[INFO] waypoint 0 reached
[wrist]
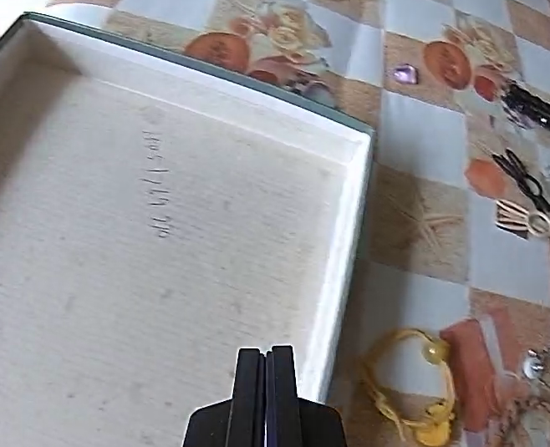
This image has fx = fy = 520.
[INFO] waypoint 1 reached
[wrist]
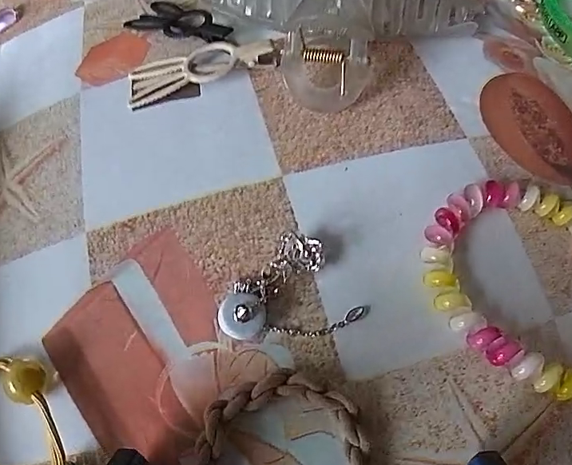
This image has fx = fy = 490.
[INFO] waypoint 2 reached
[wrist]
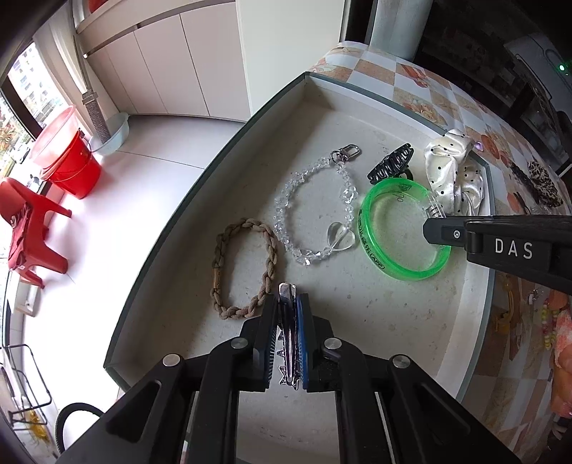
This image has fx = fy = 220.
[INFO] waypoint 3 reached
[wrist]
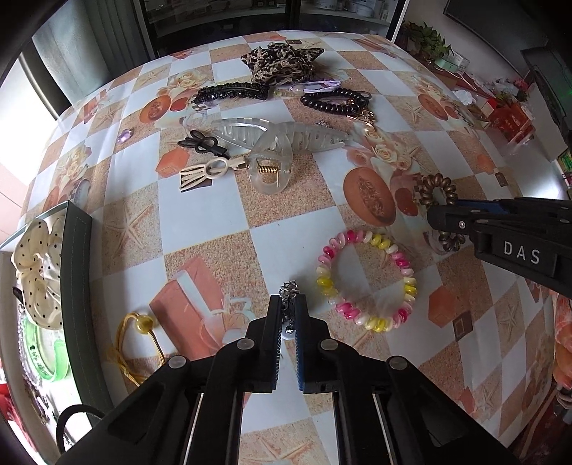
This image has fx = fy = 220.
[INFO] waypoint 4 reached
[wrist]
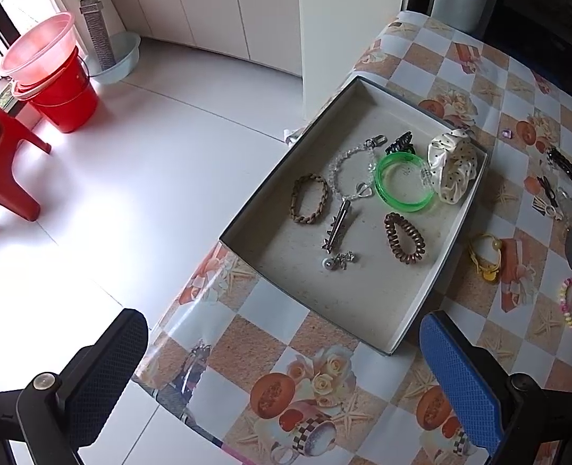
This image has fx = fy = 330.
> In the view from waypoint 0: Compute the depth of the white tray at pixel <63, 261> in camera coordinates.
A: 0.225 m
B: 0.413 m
A
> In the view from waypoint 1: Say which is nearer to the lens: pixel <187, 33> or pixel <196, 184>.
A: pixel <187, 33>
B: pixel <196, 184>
B
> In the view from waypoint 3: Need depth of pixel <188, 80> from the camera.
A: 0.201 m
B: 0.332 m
A
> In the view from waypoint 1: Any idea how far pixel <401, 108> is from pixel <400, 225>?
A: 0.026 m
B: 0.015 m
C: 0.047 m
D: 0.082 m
C
